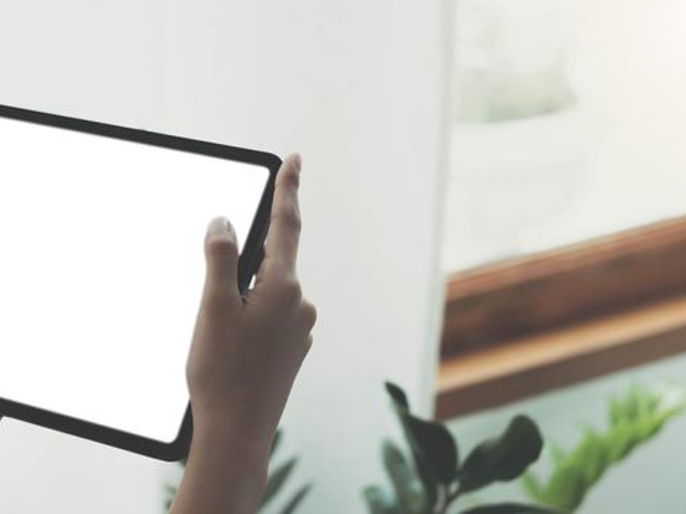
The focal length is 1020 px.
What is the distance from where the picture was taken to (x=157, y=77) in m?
0.90

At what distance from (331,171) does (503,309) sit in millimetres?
372

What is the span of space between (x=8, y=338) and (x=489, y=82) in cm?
69

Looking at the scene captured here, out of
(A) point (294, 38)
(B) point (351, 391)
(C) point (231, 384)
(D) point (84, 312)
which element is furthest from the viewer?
(B) point (351, 391)

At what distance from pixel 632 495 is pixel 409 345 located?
1.52ft

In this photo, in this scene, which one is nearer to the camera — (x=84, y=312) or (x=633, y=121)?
(x=84, y=312)

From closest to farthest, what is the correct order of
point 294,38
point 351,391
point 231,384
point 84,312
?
point 231,384
point 84,312
point 294,38
point 351,391

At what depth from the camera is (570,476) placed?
1149 millimetres

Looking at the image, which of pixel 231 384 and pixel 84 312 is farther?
pixel 84 312

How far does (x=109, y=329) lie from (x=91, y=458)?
0.44 m

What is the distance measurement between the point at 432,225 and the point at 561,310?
32 cm

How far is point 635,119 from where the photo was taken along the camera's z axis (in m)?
1.24

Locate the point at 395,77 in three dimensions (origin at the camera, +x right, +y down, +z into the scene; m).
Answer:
(0.05, -0.17, 0.98)

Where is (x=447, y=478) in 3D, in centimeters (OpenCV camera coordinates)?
(10, 22, 101)

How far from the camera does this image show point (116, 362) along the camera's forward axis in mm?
609

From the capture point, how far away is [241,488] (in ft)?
1.70

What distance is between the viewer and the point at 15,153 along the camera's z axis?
65 cm

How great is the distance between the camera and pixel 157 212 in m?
0.62

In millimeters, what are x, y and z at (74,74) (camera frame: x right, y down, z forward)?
(-233, -159, 880)

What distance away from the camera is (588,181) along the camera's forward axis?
124 centimetres

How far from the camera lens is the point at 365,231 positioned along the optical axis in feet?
3.40

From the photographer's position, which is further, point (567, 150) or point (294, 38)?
point (567, 150)

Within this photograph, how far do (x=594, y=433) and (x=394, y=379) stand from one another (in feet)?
0.78
